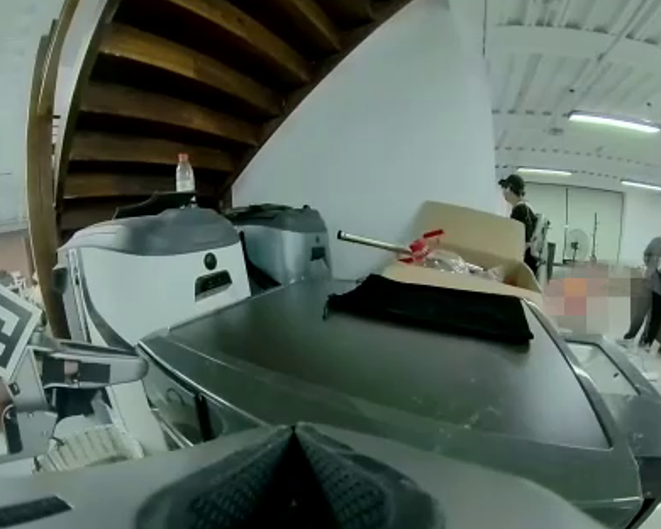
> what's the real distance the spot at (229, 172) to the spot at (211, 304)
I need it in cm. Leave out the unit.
145
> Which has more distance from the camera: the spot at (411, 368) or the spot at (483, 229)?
spot at (483, 229)
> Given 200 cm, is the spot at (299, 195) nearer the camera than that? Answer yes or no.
yes
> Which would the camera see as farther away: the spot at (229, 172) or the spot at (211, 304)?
spot at (229, 172)
